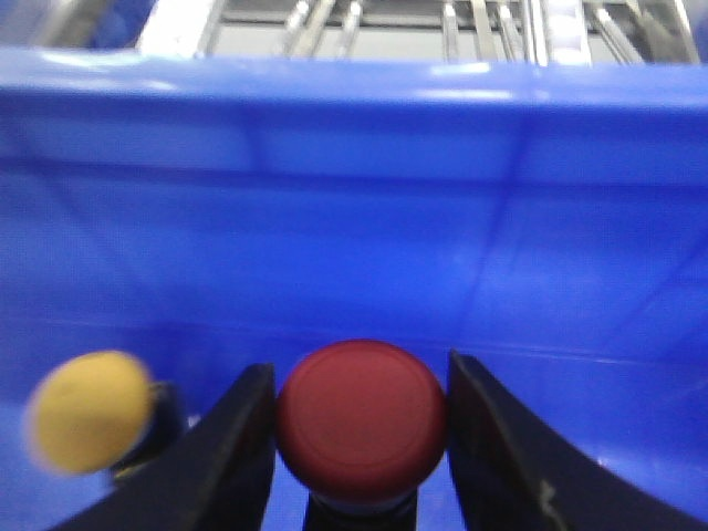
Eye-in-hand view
### To pass between the yellow button @ (90, 414) and the red button @ (360, 406) without going around either, which side of the red button @ (360, 406) should the fingers skim past, left or right?
left

### If the red button @ (360, 406) stays put and the yellow button @ (90, 414) is nudged so they touch, which way is the yellow button @ (90, 414) nudged, left or right, as the camera sees it?
right

